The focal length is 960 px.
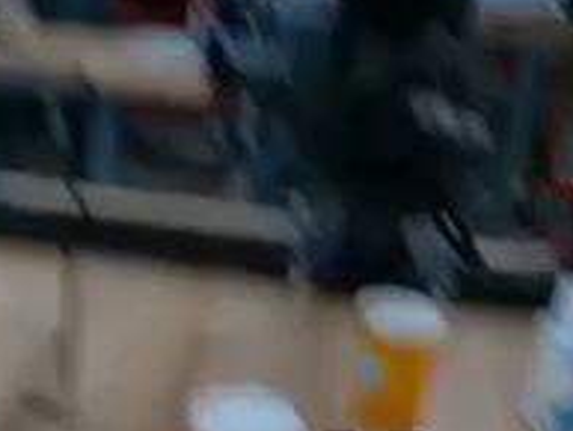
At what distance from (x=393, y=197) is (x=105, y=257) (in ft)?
0.755

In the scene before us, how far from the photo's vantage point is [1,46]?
7.692 ft

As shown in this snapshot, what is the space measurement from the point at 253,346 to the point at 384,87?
0.189 metres

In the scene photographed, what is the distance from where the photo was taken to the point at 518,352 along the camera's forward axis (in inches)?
26.20

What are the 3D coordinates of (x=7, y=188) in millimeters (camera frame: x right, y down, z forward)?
(-245, -22, 856)

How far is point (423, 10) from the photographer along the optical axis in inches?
22.61

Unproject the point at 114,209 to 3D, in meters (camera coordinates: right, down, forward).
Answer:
(-0.147, -0.003, 0.831)

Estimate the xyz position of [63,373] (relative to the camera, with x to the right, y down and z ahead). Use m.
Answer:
(-0.130, 0.092, 0.556)

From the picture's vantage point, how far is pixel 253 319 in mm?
669

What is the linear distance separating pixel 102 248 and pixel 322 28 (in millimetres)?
297

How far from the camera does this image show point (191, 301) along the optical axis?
2.282 ft

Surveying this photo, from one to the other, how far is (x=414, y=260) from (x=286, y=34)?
0.815 ft

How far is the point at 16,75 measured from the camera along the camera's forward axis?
7.101 ft

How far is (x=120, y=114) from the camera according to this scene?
2.569 m

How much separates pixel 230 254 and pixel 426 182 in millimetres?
161

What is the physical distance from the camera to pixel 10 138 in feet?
11.568

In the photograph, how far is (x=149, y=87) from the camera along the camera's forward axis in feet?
7.091
